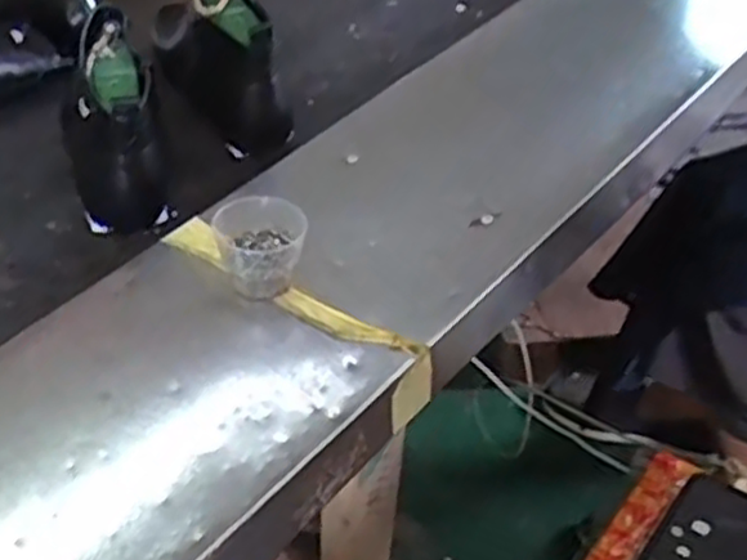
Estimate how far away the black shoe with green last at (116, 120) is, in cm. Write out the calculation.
Endpoints: (97, 5), (144, 229)
Actual size ≈ 19.8 cm
Size in the image = √((144 - 97)² + (229 - 5)²) = 229 px
Focal length ≈ 870 px
Distance from the camera = focal length × actual size / size in the image = 870 × 19.8 / 229 = 75.2 cm
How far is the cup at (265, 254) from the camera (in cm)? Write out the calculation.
Endpoints: (259, 195), (259, 299)
Actual size ≈ 7.4 cm
Size in the image = 299 - 195 = 104 px
Distance from the camera = focal length × actual size / size in the image = 870 × 7.4 / 104 = 61.9 cm
